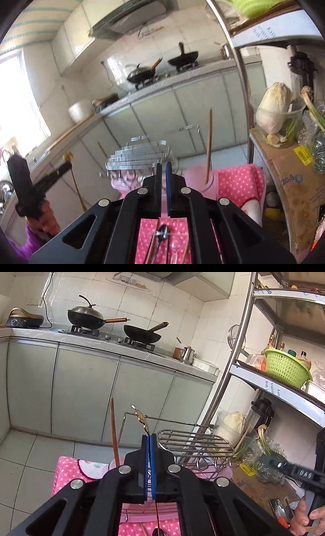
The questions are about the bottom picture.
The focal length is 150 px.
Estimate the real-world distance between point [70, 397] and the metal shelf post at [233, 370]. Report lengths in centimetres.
About 93.8 centimetres.
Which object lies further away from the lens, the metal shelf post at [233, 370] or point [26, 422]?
Point [26, 422].
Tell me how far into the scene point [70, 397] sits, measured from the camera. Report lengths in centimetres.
About 86.6 centimetres.
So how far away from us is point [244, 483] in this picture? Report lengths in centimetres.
About 49.0 centimetres.
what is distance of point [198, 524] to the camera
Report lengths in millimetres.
About 44 millimetres.
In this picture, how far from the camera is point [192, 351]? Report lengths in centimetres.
About 131.3 centimetres.
